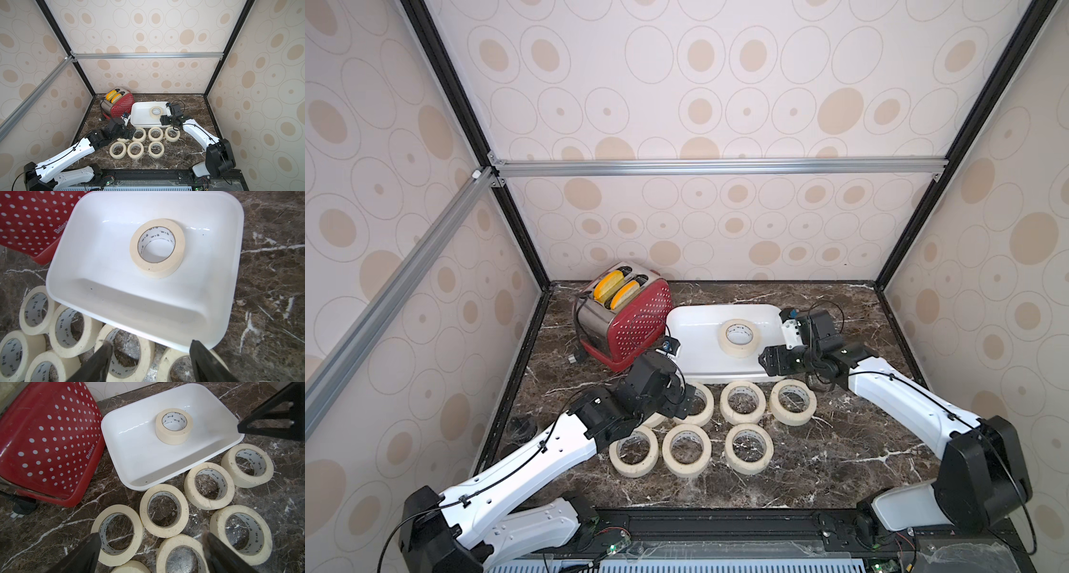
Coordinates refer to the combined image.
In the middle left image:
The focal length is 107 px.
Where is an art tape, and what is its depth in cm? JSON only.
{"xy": [156, 271], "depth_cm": 20.8}
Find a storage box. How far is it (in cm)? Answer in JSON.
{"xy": [115, 306], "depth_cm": 25.2}
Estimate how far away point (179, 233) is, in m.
0.21
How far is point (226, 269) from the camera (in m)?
0.16
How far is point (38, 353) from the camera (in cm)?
26.8
